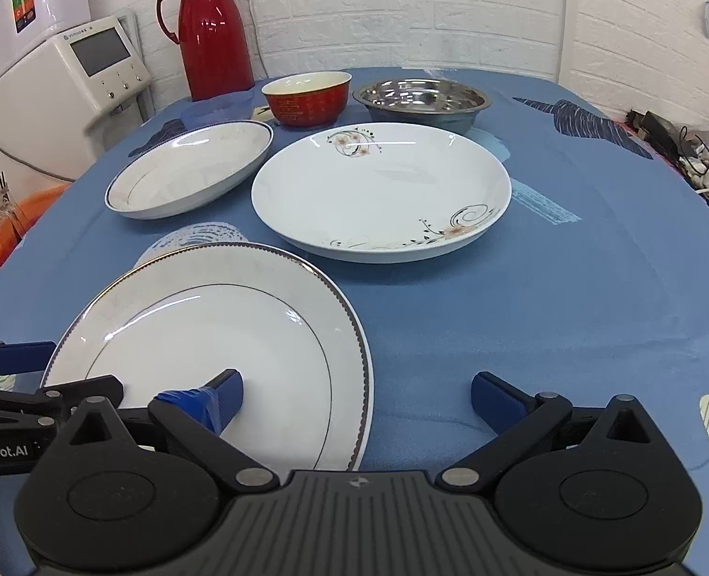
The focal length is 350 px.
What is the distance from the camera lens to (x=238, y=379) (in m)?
0.142

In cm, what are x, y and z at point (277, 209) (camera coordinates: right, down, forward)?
(-5.2, -5.3, 23.0)

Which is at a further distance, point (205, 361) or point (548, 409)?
point (205, 361)

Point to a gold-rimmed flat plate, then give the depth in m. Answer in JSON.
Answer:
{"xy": [210, 335], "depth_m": 0.173}

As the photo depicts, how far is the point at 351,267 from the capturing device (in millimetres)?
215

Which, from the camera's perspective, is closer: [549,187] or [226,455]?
[226,455]

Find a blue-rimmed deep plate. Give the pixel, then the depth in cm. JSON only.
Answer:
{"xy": [191, 166], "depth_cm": 33.3}

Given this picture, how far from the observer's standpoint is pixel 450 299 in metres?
0.193

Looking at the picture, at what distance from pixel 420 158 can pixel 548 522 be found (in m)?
0.285

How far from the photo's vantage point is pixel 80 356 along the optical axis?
6.10 inches

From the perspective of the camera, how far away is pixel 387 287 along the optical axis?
202mm

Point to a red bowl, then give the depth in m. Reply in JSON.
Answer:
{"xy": [307, 100], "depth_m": 0.337}

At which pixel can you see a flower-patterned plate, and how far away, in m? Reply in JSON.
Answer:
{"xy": [384, 189], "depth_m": 0.269}

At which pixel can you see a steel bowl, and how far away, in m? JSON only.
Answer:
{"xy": [420, 100], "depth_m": 0.360}

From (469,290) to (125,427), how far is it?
0.181 meters

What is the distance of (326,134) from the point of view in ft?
0.946

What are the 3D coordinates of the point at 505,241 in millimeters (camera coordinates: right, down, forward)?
(103, -32, 223)

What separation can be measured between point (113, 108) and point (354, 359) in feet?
2.423

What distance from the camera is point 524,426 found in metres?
0.071

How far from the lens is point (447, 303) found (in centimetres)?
19.1

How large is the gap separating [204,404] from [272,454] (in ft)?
0.159

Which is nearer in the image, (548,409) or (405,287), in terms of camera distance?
(548,409)
